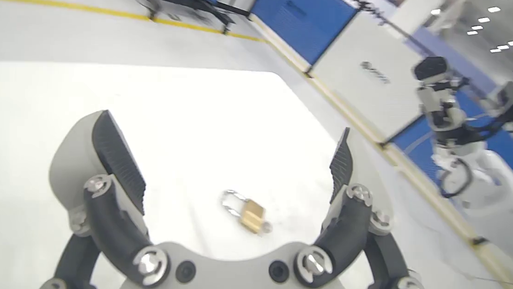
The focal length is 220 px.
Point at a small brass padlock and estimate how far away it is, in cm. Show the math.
Pixel: (251, 218)
Edge pixels: (222, 193), (271, 230)
Span in pixels = sqrt((271 - 222)^2 + (230 - 193)^2) = 61 px
Real span ≈ 10.2 cm
Distance from the camera = focal length * real span / span in pixels = 220 * 10.2 / 61 = 36.8 cm
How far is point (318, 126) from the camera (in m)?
0.71
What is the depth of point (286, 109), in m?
0.67
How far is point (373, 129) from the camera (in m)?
2.95
